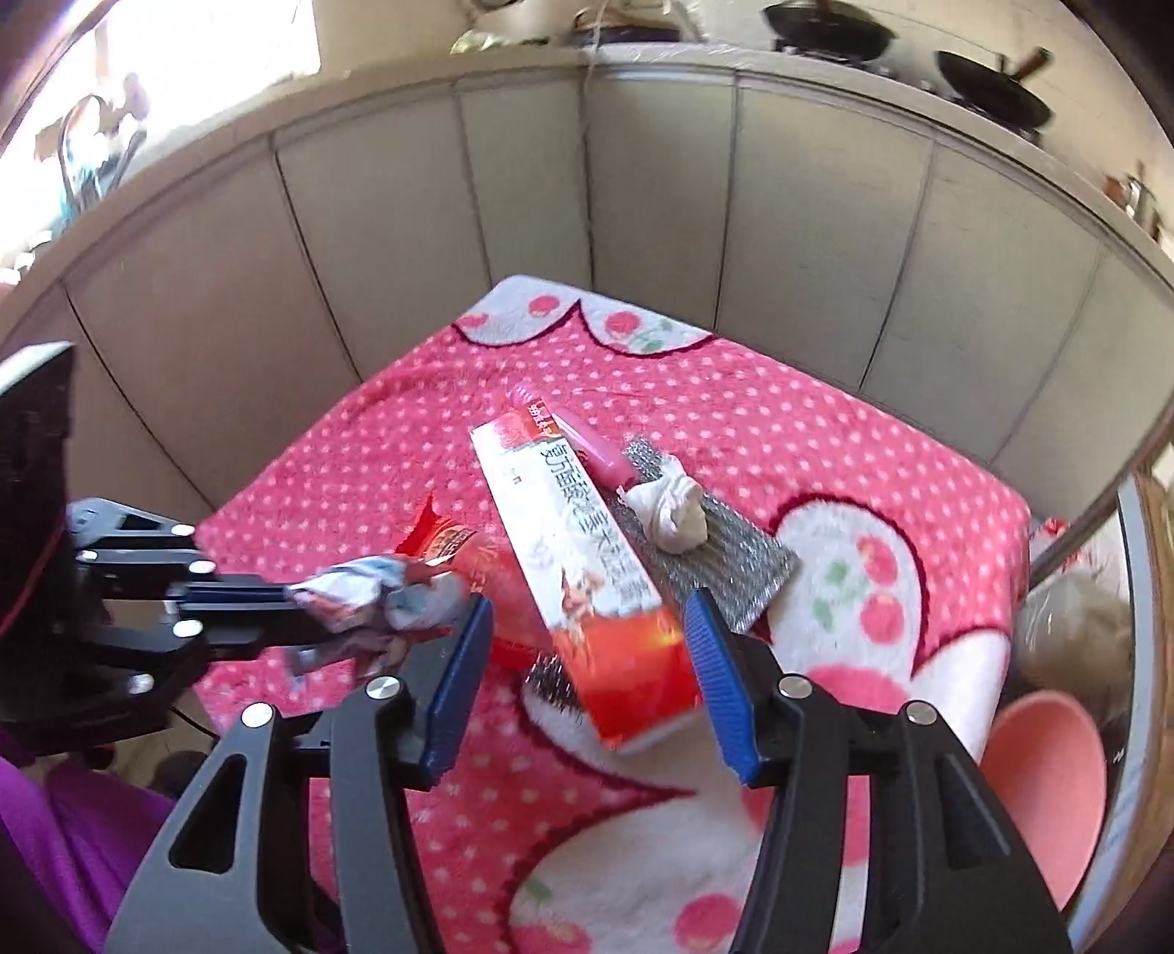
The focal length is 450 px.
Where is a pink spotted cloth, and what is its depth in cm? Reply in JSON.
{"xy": [552, 842], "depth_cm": 15.3}
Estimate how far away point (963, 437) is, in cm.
78.7
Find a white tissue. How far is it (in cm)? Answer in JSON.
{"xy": [666, 505], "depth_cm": 22.3}
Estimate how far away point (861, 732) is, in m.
0.07
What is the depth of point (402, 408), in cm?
32.6
